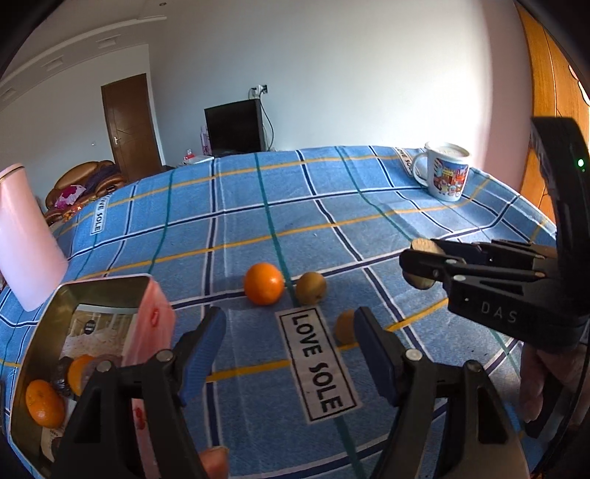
(1) Is the orange at column 263, row 280 more than 1 centimeter in width?
Solution: yes
(2) Is the printed mug at column 445, row 168 to the left or right of the orange at column 263, row 280 in the image?
Solution: right
(3) Would getting the orange at column 263, row 280 to the printed mug at column 445, row 168 involve moving it closer to the camera or farther from the camera?
Solution: farther
(4) Measured against the printed mug at column 445, row 168, does the blue checked cloth at column 335, row 212 sit left or right in the frame?
Solution: left
